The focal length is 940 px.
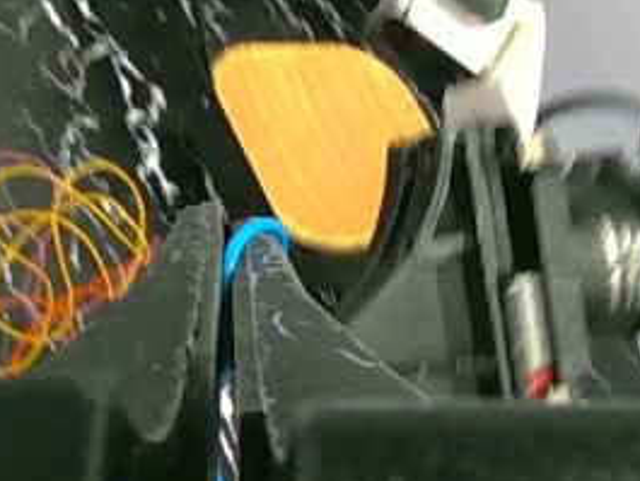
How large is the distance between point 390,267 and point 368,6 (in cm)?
69.9

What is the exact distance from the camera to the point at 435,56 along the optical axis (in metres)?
0.329

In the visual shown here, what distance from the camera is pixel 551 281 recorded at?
0.989ft

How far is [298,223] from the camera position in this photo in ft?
2.275

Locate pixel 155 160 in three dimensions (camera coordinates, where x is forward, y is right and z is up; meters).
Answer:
(0.734, -0.130, 0.063)

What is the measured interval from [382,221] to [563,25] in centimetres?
66.7

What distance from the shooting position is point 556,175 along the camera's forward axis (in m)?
0.311

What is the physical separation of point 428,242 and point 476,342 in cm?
3.6

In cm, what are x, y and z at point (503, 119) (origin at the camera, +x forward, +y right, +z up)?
(31.6, 6.1, 4.0)

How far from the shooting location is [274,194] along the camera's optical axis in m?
0.688

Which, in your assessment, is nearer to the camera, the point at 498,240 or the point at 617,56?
the point at 498,240

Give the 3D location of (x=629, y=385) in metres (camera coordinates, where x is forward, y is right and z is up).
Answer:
(0.842, 0.261, -0.120)

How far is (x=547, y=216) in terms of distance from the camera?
0.304 metres

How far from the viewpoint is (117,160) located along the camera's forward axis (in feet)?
2.347

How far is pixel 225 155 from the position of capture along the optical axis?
69.7cm

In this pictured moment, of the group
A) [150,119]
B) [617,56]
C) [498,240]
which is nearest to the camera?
[498,240]

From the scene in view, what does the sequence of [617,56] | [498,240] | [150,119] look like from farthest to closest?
[617,56] > [150,119] > [498,240]

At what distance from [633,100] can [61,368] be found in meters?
0.886

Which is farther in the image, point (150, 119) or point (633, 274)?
point (150, 119)

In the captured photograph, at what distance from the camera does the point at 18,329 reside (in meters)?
0.600

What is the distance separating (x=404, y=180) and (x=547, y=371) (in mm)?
79

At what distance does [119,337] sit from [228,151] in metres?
0.607
